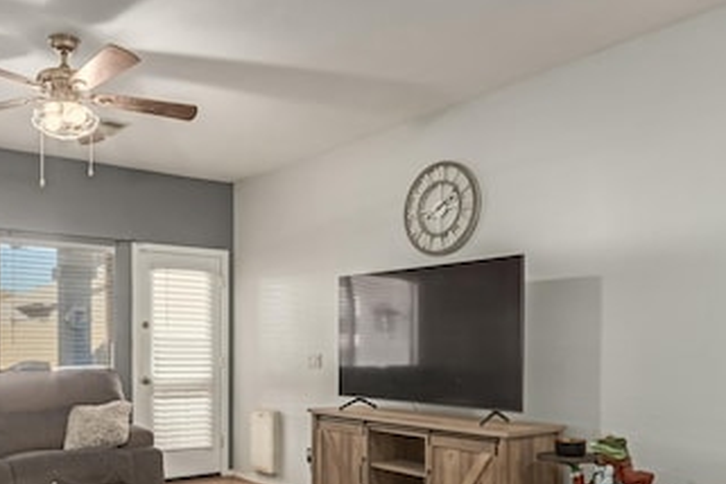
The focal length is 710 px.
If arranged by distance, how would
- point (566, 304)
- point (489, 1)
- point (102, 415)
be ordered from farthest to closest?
point (102, 415) → point (566, 304) → point (489, 1)

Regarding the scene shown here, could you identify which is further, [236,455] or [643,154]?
[236,455]

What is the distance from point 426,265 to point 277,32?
5.99 ft

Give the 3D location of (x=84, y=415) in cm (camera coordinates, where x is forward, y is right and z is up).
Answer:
(486, -202, -125)

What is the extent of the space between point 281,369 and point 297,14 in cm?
328

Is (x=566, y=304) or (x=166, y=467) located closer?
(x=566, y=304)

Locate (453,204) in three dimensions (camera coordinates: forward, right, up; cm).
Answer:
(470, 55, 22)

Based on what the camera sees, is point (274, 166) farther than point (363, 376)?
Yes

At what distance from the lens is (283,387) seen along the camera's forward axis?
5848mm

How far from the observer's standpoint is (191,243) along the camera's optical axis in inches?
251

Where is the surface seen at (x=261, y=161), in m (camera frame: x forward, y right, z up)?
(5.96, -0.86, 0.65)

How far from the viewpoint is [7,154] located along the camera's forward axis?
535 cm

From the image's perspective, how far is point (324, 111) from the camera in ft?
15.7

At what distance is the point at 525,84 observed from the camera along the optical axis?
14.5ft

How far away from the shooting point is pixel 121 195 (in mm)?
5961

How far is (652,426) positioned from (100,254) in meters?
4.31

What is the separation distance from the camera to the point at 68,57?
12.1ft

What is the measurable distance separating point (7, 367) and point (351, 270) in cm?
275

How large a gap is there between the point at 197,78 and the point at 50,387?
2590mm

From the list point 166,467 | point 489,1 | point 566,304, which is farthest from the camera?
point 166,467

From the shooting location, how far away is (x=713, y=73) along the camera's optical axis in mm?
3645

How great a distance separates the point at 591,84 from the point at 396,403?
2.24 meters

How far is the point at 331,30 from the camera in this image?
11.9 ft
